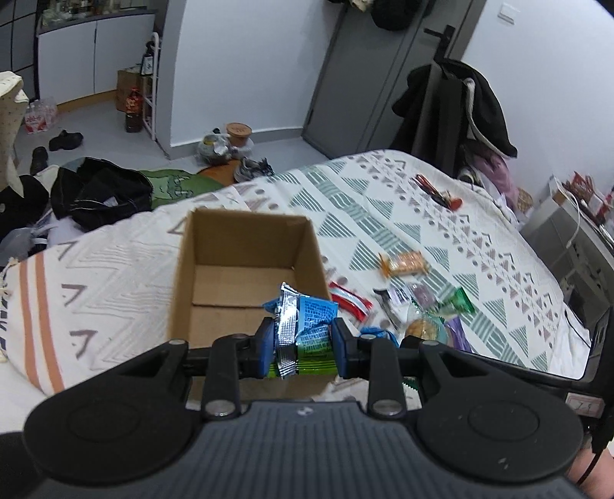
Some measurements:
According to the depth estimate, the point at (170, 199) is 1098 mm from the camera.
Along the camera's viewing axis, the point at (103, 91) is 1564 mm out.
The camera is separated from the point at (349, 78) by 1396 mm.
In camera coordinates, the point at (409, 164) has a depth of 794 mm.
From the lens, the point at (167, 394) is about 60 mm away.
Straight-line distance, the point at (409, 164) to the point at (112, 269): 801 mm.
